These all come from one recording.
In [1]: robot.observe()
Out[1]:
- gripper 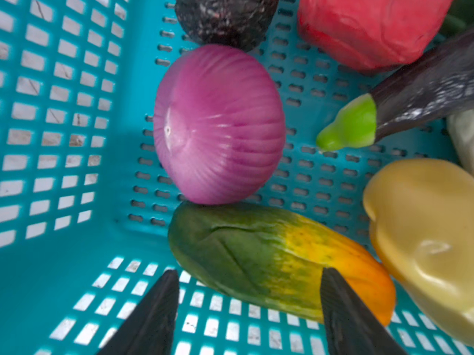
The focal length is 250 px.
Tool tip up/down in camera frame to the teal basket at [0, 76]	up
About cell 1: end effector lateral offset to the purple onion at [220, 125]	1.2 cm to the left
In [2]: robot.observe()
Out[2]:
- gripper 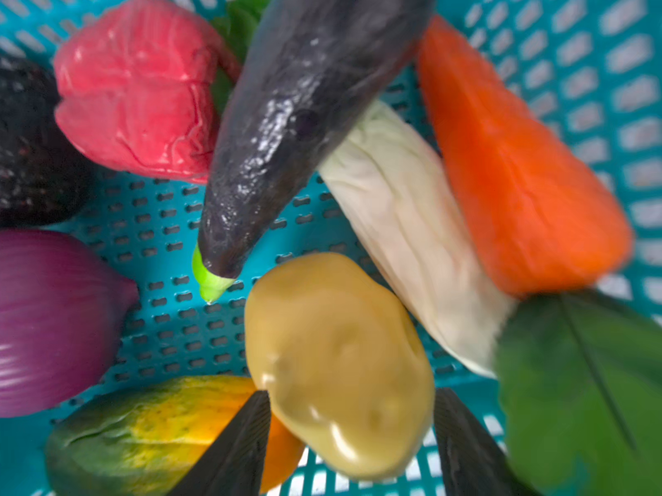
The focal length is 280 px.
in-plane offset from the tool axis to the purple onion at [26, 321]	13.1 cm to the left; 1.1 cm up
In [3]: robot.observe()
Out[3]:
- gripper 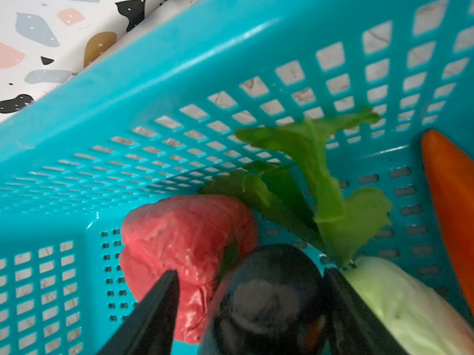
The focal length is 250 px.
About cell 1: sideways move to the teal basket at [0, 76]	9.8 cm to the left
